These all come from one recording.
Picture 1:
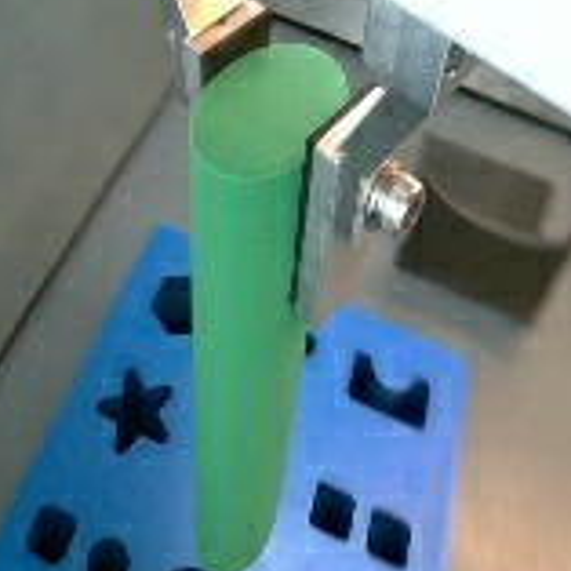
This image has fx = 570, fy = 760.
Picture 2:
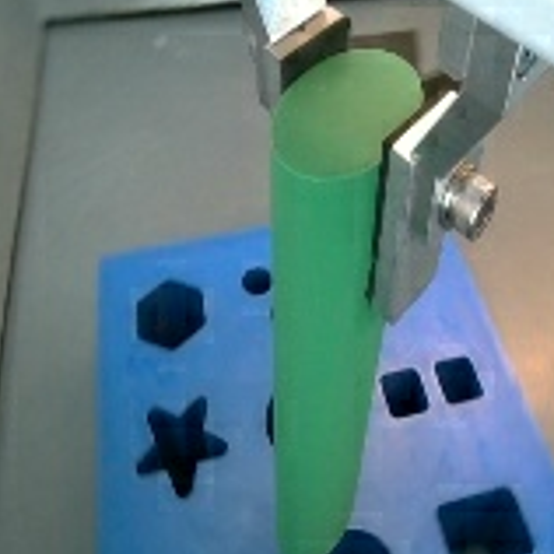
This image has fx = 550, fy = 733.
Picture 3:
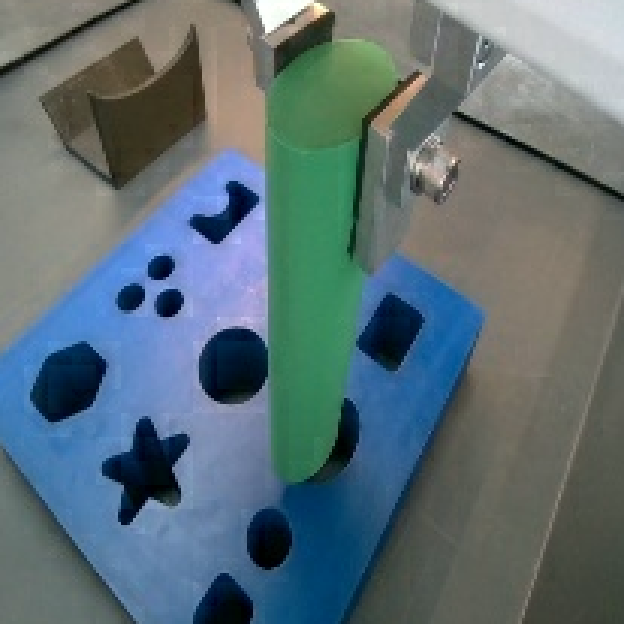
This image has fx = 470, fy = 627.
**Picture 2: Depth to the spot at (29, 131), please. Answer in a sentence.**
Measured from the camera, the spot at (29, 131) is 52.4 centimetres away.

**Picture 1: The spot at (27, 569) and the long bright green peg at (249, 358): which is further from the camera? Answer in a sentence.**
Between the long bright green peg at (249, 358) and the spot at (27, 569), the one that lies farther from the camera is the spot at (27, 569).

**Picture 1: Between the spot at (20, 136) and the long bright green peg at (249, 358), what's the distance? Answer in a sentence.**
A string stretched from the spot at (20, 136) to the long bright green peg at (249, 358) would measure 34.6 centimetres.

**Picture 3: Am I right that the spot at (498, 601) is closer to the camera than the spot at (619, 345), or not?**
yep

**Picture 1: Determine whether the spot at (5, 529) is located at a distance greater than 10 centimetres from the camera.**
yep

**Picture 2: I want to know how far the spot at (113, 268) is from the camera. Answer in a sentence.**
The spot at (113, 268) appears at a camera distance of 35.5 centimetres.

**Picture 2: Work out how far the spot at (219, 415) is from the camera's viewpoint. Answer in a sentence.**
Measured from the camera, the spot at (219, 415) is 29.3 centimetres away.

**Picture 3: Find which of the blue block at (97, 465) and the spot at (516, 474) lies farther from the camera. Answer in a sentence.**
Of the two, the blue block at (97, 465) and the spot at (516, 474), the farther is the spot at (516, 474).

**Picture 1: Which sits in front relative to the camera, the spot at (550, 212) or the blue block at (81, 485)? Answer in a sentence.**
Of the blue block at (81, 485) and the spot at (550, 212), the one nearer the lens is the blue block at (81, 485).

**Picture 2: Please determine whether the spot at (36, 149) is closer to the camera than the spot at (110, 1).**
yep

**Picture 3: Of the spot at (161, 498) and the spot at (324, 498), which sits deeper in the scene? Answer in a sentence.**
Of the spot at (161, 498) and the spot at (324, 498), the more remote from the camera is the spot at (161, 498).

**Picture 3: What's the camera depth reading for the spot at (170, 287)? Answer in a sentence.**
The image puts the spot at (170, 287) at a depth of 31.5 centimetres.

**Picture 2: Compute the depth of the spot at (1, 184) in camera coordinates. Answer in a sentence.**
From the look of it, the spot at (1, 184) is 45.8 centimetres from the camera.

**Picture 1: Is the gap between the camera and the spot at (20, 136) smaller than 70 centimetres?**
yep

